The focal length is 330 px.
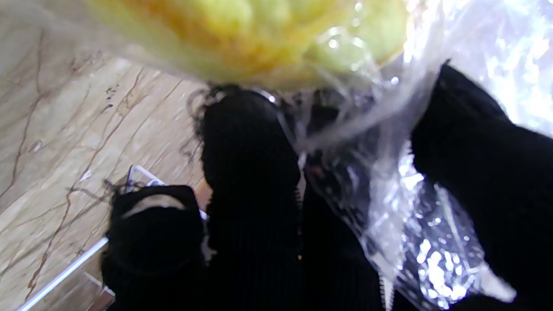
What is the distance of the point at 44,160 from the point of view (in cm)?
17.4

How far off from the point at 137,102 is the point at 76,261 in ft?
0.55

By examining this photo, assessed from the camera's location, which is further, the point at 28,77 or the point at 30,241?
the point at 30,241

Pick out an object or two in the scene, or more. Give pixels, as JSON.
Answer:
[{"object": "bag", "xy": [411, 203]}]

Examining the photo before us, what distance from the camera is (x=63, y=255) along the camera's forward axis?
0.865 feet

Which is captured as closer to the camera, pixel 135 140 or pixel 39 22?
pixel 39 22

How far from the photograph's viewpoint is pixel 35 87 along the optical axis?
141 mm

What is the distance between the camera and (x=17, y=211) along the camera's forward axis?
182mm

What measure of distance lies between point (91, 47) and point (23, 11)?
0.04 meters

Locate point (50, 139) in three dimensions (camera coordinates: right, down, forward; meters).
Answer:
(-0.106, -0.007, 0.169)

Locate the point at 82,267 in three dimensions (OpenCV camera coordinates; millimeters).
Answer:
(-173, 101, 315)

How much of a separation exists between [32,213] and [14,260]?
0.04 m

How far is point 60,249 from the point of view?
0.837ft

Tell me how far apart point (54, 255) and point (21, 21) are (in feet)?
0.62

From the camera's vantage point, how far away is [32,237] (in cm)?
21.1

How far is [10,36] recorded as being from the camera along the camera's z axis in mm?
118

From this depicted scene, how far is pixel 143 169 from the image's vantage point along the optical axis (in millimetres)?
266

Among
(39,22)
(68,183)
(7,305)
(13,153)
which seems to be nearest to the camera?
(39,22)
